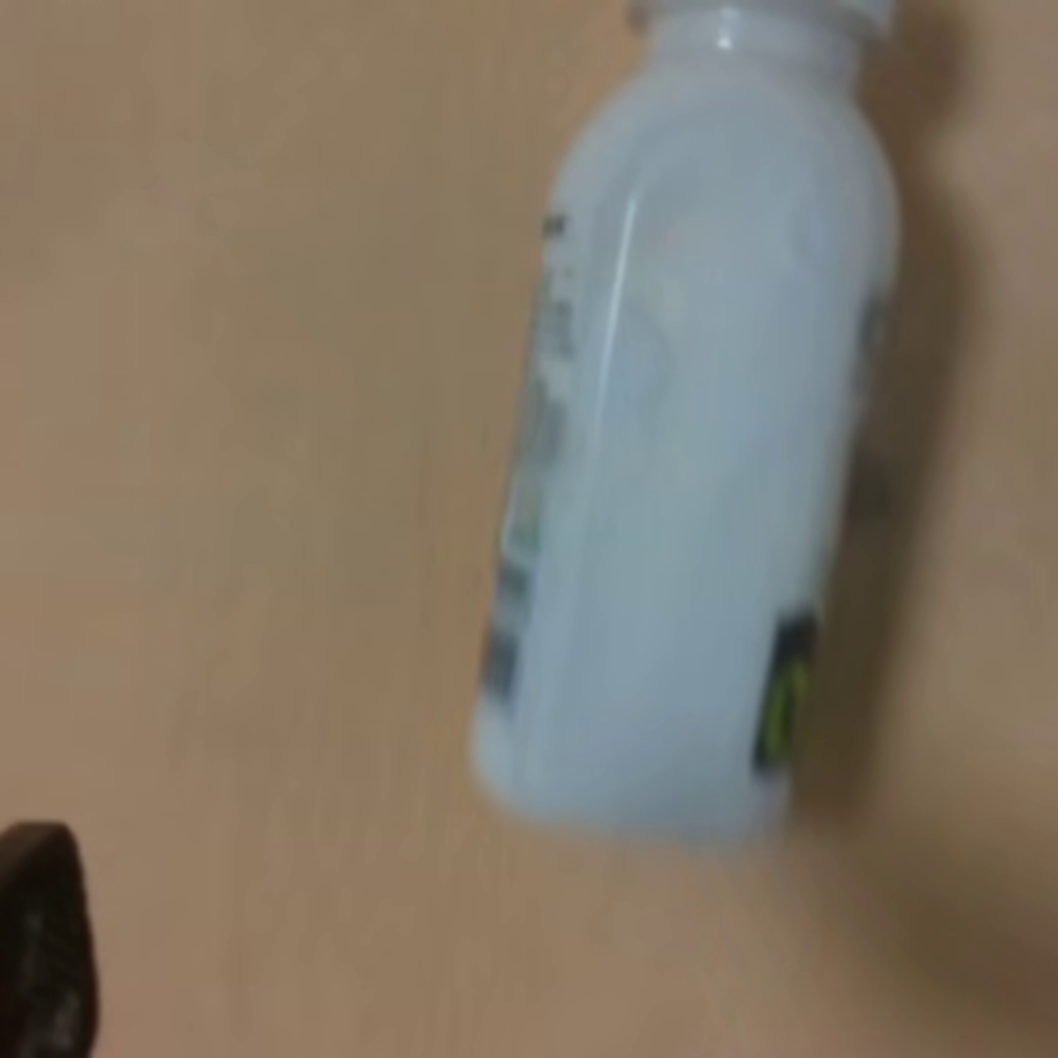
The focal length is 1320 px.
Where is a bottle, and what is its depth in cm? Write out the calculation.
Pixel: (721, 232)
Edge pixels: (526, 385), (853, 432)
Size in the image = √((853 - 526)² + (432 - 385)²) = 330 px
Physical size ≈ 5.3 cm
Depth = focal length × physical size / size in the image = 1320 × 5.3 / 330 = 21.2 cm
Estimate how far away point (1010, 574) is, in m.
0.26
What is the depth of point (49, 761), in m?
0.28
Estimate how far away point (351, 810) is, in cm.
27.3
